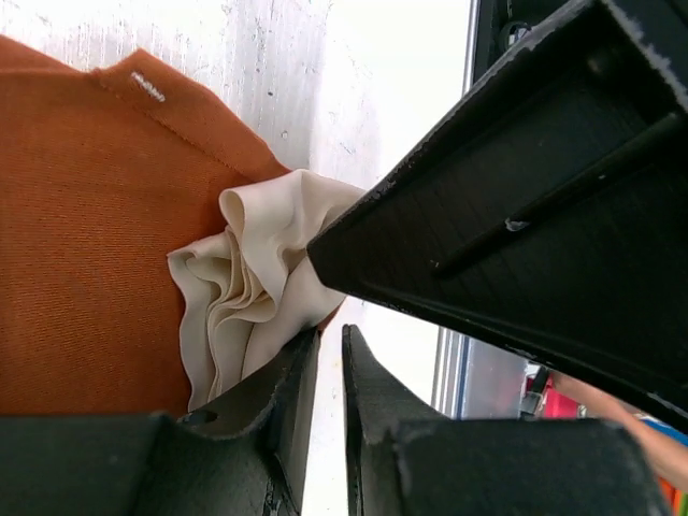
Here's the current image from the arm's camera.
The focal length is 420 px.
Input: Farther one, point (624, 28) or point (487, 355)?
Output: Point (487, 355)
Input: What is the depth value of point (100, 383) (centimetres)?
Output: 9.3cm
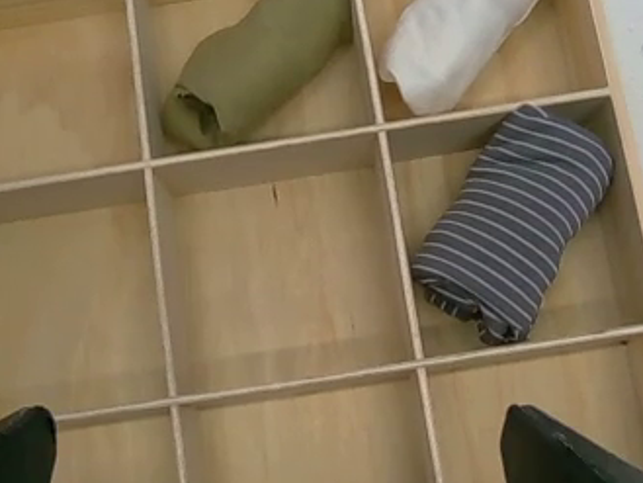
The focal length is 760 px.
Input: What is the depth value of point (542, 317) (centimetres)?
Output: 37.1cm
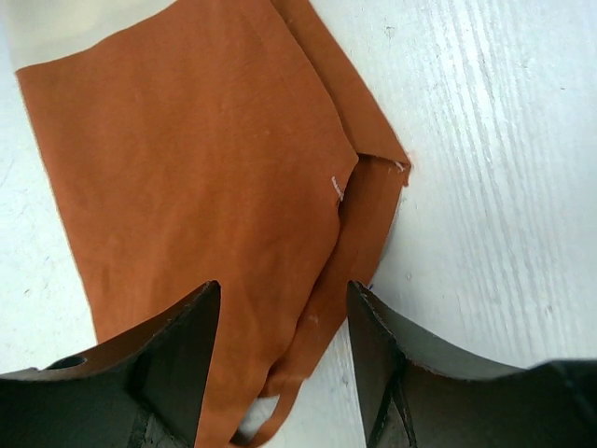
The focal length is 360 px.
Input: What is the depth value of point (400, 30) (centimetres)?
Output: 14.7cm
